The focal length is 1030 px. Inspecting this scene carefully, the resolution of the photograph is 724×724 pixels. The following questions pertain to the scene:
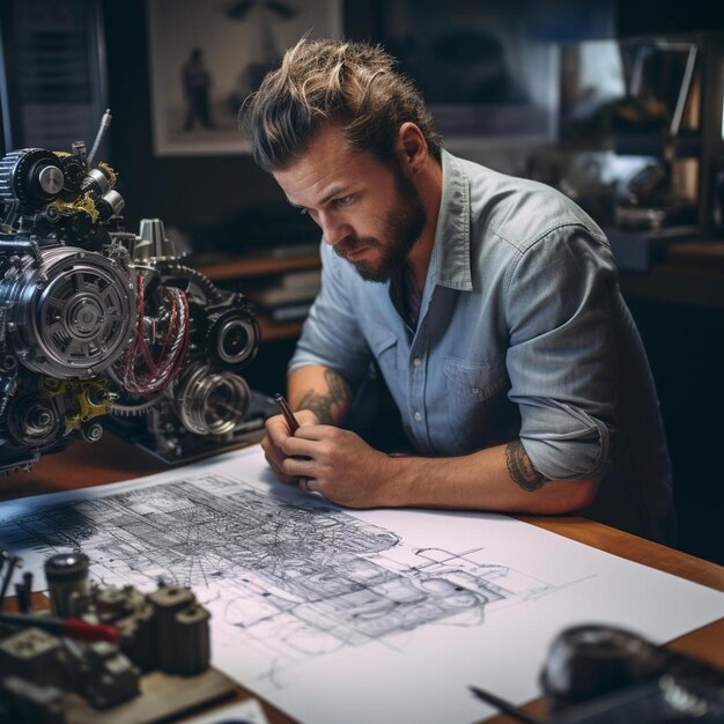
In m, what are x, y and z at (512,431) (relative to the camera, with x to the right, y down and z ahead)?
(0.26, 0.12, 1.80)

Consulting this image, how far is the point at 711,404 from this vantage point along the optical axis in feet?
9.86

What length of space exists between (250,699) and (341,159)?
0.90 meters

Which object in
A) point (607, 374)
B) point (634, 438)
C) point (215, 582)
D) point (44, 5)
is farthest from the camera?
point (44, 5)

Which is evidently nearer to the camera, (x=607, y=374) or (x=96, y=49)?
(x=607, y=374)

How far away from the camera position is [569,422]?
5.10 feet

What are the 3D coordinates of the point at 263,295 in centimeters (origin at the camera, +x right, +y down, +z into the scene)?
(-31, -21, 321)

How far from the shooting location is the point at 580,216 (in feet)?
5.63

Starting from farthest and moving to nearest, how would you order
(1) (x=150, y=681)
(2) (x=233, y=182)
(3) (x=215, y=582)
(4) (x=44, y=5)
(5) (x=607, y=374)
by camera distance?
(2) (x=233, y=182)
(4) (x=44, y=5)
(5) (x=607, y=374)
(3) (x=215, y=582)
(1) (x=150, y=681)

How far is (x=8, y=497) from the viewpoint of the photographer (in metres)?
1.69

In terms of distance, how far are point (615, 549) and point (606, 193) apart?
2.53m

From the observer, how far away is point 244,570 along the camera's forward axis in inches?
53.3

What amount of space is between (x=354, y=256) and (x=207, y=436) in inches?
16.5

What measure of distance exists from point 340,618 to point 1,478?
0.83m

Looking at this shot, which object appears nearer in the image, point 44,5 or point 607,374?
point 607,374

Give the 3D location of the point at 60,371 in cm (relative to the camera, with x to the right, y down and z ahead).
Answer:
(-43, 1, 146)

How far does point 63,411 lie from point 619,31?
337cm

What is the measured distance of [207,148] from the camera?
3.49 metres

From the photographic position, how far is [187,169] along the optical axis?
3.46m

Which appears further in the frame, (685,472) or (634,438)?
(685,472)

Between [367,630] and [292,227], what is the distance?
8.00ft

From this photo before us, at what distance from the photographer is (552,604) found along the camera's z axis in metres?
1.24

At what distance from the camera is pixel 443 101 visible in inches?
155
